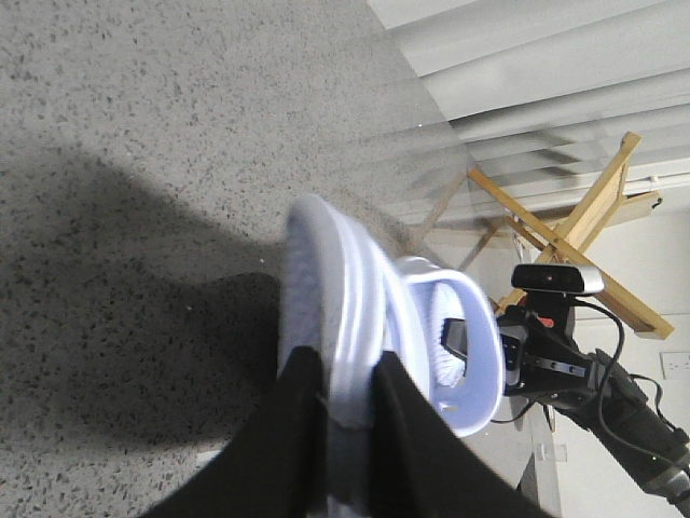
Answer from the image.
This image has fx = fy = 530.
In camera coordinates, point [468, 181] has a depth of 0.988 meters.
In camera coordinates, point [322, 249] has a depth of 0.124 meters.
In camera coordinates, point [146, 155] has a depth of 0.232 meters.
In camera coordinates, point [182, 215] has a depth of 0.250 meters.
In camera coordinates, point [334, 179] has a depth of 0.421 meters.
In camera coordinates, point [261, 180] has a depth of 0.318 meters.
